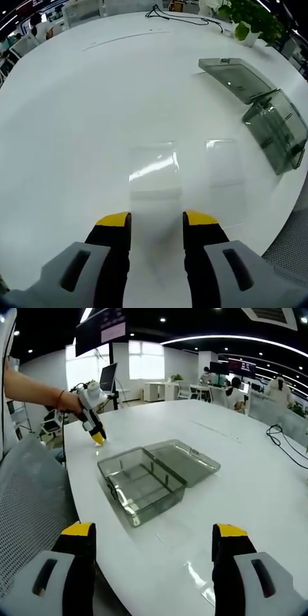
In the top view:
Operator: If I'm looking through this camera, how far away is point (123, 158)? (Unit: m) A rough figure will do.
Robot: 0.15
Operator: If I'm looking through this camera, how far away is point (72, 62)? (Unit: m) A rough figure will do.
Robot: 0.23
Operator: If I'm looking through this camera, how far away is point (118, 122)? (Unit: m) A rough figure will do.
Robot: 0.16
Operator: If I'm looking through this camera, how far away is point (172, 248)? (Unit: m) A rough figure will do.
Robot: 0.11
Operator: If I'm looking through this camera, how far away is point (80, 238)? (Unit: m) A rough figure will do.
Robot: 0.11
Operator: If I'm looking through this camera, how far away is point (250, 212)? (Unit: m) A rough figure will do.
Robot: 0.12
